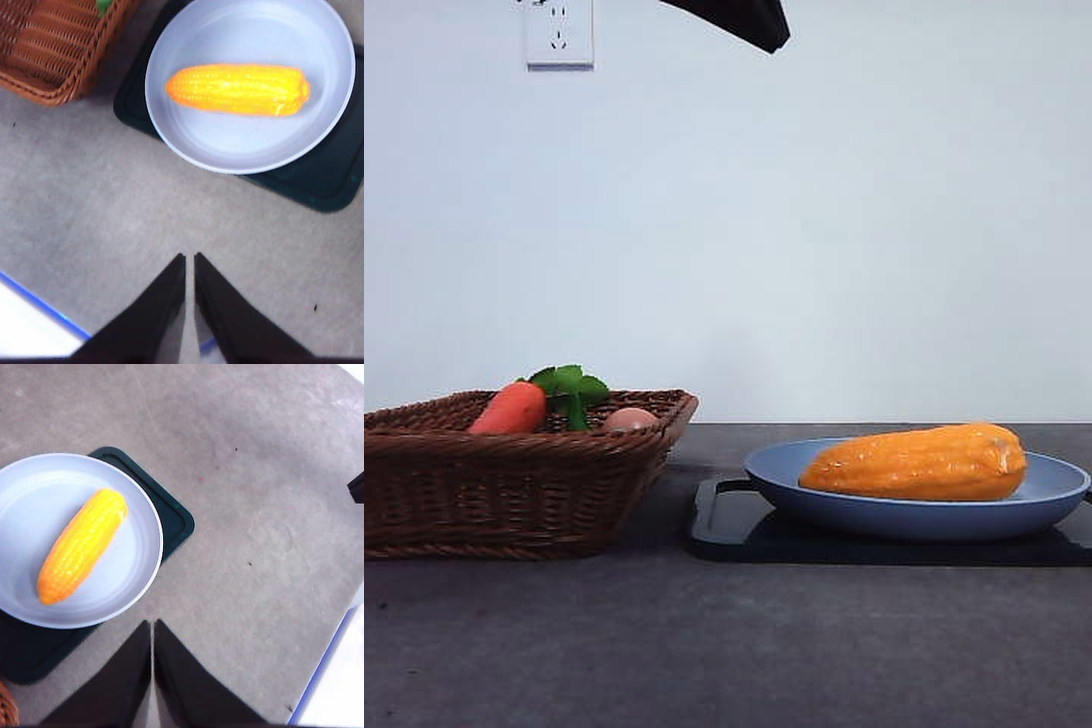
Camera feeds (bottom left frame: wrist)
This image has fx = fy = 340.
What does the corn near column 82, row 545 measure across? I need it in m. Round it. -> 0.05 m.
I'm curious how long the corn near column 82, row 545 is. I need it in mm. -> 142 mm.
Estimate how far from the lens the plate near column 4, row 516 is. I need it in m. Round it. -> 0.37 m.
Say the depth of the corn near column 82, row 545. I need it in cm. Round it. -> 34 cm.
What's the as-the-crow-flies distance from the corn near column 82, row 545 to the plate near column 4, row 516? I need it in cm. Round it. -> 10 cm.
